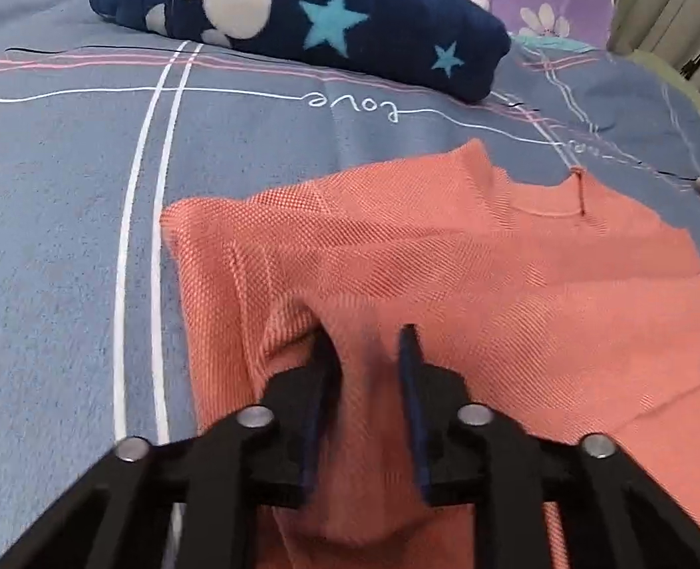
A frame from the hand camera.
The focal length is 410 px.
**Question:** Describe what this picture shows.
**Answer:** A black two-fingered gripper pinches a coral fabric garment lying on a blue patterned bedspread, with a navy star-print fabric item behind it.

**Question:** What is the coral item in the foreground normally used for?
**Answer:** Wearing as clothing

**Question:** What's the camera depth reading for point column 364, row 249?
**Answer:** 6 in.

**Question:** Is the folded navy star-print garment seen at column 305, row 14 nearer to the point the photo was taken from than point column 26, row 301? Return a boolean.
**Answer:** False

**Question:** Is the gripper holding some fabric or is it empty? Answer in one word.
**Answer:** Holding

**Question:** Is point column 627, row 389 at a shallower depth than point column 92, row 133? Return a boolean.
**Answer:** True

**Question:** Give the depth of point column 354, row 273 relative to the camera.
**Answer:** 6 in.

